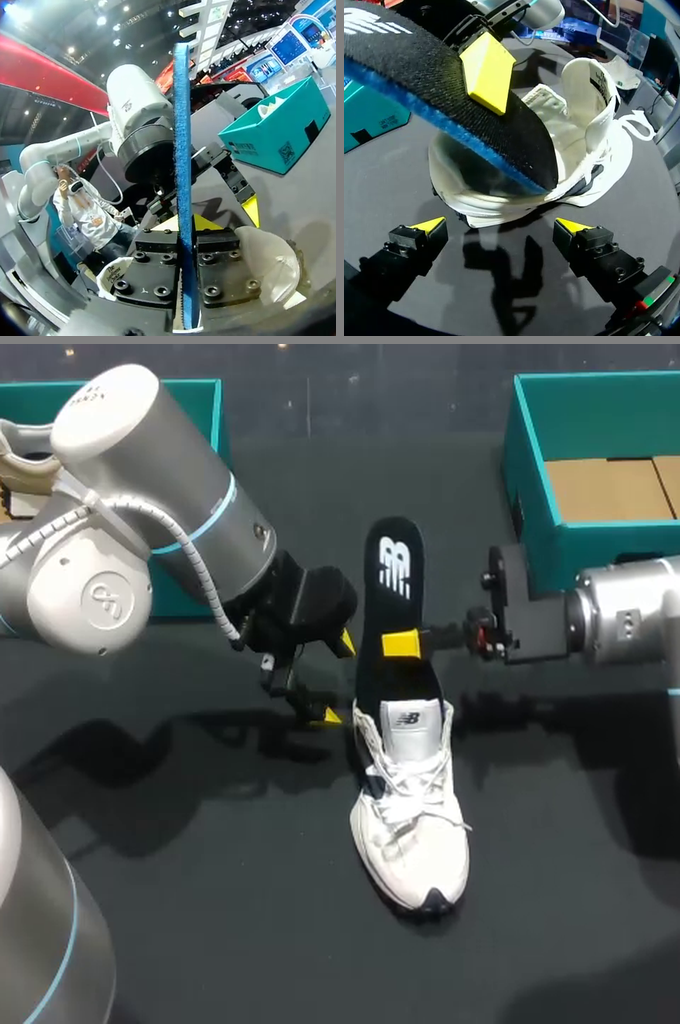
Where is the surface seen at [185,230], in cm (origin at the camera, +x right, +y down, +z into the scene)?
(1.0, 3.7, 8.2)

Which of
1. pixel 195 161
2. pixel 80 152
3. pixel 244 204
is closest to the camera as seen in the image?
pixel 244 204

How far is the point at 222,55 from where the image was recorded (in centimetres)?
557.7

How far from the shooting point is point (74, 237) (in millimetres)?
1689

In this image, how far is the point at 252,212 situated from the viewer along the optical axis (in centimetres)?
13.1

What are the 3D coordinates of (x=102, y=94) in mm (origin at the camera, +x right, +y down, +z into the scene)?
(-2927, -3099, 5407)

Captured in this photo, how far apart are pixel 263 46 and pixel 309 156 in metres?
8.884

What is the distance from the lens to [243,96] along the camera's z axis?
89.26 inches

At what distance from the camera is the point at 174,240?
0.244 ft

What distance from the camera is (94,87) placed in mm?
4885

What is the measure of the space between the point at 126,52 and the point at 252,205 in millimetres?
6557

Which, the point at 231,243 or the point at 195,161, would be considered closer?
the point at 231,243

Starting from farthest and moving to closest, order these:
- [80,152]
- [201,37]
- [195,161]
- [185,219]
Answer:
[201,37], [80,152], [195,161], [185,219]

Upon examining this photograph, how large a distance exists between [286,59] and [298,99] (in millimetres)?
7235

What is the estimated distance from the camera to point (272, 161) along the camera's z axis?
290 millimetres

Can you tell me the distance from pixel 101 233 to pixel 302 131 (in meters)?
1.517

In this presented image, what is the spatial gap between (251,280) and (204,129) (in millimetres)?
2612

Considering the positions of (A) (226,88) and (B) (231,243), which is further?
(A) (226,88)

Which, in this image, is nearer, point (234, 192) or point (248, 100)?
point (234, 192)

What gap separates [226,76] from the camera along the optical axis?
5.657 metres

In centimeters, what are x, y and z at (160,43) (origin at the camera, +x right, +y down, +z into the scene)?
(-52.4, -527.3, 467.2)

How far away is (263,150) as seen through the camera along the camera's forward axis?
1.005ft

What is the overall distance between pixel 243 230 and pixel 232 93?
282.0 centimetres
